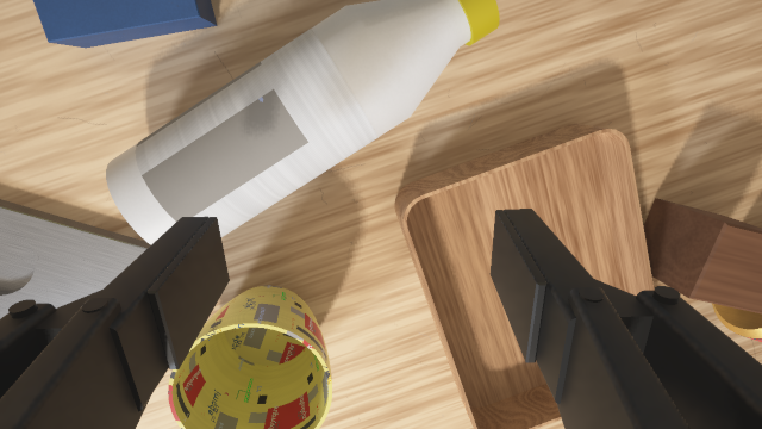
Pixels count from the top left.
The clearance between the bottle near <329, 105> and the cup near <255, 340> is 3 cm.
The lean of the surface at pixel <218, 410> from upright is 8°.
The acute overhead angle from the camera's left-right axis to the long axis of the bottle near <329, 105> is 32°.
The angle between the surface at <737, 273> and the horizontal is 0°.
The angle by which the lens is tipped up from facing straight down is 17°.
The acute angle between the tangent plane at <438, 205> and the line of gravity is 90°.
